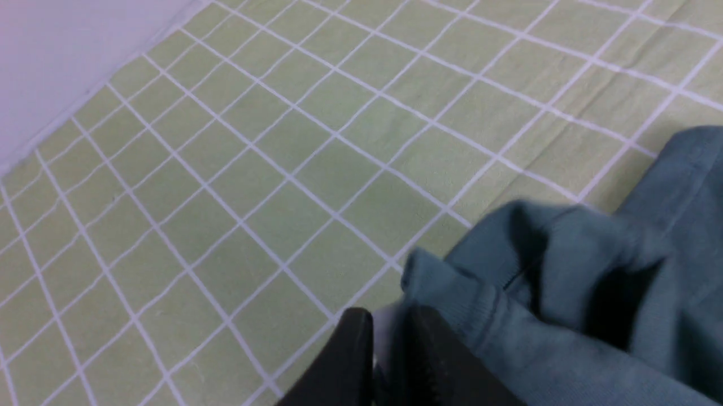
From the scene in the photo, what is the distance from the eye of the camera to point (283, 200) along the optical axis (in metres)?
0.33

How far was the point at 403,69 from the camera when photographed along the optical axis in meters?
0.36

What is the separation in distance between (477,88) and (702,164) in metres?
0.14

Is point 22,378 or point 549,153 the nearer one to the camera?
point 549,153

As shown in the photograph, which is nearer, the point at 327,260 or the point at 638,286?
the point at 638,286

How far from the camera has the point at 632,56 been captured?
0.974 ft

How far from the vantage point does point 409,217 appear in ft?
0.94

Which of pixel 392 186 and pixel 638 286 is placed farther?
pixel 392 186

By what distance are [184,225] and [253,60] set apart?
6.71 inches

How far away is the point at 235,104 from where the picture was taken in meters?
0.41

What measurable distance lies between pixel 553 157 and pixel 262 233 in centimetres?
17.5

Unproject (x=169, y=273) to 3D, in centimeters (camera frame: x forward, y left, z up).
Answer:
(32.6, 12.8, -3.9)

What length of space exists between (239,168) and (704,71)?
28.8cm

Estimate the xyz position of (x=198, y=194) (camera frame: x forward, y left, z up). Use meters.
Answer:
(0.362, 0.123, 0.013)

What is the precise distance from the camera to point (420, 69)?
0.36 meters

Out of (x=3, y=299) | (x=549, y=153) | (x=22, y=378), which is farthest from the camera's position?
(x=3, y=299)

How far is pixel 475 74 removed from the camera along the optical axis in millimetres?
335

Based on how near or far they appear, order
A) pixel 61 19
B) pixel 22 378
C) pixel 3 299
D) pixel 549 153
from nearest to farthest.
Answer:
pixel 549 153
pixel 22 378
pixel 3 299
pixel 61 19

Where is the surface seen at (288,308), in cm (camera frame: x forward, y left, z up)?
(27.7, 4.5, -5.2)

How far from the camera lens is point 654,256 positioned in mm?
215

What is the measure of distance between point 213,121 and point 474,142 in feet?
0.71

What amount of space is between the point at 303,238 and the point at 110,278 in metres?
0.14

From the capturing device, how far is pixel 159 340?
29.7cm
